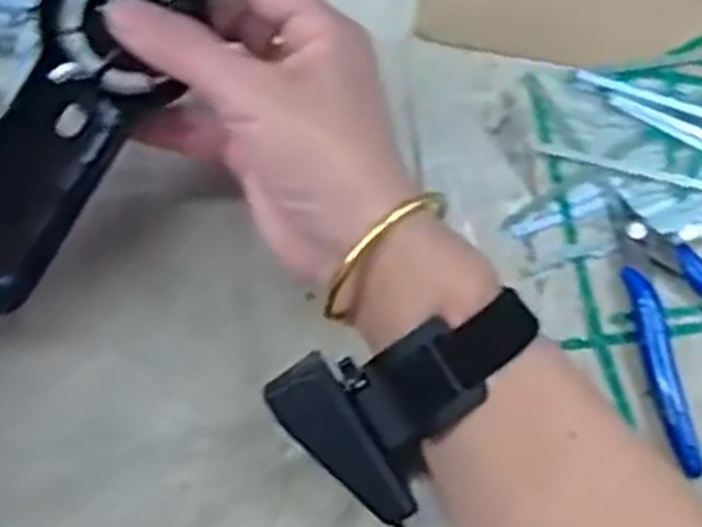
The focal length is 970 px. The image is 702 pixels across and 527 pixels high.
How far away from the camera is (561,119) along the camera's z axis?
1.475 ft

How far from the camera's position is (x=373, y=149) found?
354 millimetres

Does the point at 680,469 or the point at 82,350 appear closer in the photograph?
the point at 680,469

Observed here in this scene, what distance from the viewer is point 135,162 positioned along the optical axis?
1.510 feet

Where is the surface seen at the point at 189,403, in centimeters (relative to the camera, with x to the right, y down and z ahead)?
(-6.7, 5.9, 43.0)

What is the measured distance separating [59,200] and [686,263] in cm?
26.4

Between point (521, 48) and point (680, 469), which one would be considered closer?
point (680, 469)

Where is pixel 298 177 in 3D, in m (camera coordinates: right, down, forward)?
(-0.018, -0.030, 0.346)

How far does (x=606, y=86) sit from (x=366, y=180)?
172 millimetres

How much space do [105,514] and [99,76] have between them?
0.18 m

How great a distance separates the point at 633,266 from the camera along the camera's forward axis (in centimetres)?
42.2

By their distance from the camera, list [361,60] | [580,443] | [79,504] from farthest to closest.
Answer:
[79,504] → [361,60] → [580,443]

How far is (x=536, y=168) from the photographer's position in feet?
1.46

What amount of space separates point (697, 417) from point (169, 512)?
224mm

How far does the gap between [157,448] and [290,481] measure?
2.32 inches

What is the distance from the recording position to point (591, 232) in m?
0.43

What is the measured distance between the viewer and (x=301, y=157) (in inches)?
13.55

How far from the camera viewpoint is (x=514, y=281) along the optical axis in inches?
16.97

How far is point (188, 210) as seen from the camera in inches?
17.95

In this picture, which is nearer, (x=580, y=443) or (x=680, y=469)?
(x=580, y=443)

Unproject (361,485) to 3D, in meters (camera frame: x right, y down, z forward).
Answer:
(0.005, 0.085, 0.381)

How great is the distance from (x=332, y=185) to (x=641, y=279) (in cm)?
15.8

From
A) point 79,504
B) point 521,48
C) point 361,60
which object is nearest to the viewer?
point 361,60
